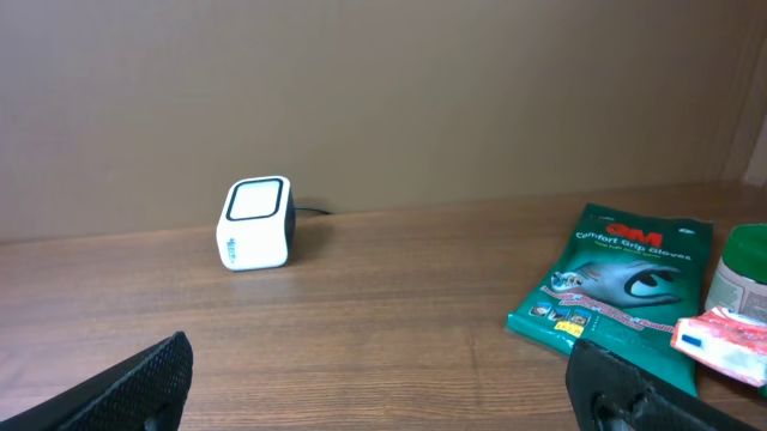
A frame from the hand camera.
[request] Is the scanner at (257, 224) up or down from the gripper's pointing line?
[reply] Down.
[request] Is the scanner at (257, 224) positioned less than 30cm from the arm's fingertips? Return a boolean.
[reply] False
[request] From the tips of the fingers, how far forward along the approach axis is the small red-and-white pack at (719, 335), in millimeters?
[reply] 147mm.
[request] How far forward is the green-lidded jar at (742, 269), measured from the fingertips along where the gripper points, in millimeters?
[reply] 195mm.
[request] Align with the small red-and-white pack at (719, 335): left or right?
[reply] Right.
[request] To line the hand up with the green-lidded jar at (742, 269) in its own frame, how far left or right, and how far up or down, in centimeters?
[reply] Right by 29.1cm / down by 9.9cm.
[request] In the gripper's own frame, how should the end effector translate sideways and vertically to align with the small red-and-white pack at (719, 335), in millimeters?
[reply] Right by 245mm / down by 124mm.
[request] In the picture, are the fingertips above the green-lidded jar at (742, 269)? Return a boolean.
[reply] False.
